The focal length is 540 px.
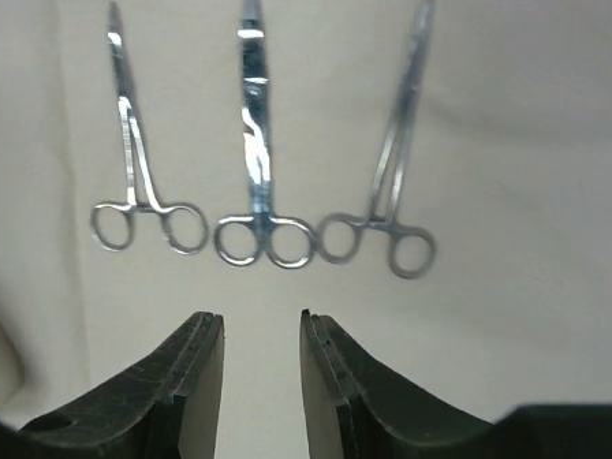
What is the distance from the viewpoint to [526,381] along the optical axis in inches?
11.05

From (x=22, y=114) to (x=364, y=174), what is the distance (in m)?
0.174

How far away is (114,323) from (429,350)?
178mm

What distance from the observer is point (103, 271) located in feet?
0.962

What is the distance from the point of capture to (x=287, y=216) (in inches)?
10.44

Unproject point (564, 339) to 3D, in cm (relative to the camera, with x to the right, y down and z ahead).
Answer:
(12.5, 5.4, 26.9)

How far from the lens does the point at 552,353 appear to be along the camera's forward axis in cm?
27.2

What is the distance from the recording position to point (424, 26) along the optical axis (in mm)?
224

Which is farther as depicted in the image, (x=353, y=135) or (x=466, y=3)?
(x=353, y=135)

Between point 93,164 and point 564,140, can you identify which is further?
point 93,164

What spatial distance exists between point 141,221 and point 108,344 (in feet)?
0.288

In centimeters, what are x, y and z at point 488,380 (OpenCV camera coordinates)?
(9.4, 7.9, 28.4)

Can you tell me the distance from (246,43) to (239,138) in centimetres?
4.3

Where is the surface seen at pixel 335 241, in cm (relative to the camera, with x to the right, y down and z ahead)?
(1.4, 0.6, 26.6)

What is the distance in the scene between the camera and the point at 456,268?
0.862 ft

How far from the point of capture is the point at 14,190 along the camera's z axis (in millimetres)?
281

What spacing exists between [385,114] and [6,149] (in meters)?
0.195

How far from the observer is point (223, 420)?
322 mm

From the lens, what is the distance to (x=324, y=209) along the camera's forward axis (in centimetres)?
26.1

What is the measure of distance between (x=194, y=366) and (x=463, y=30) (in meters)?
0.184
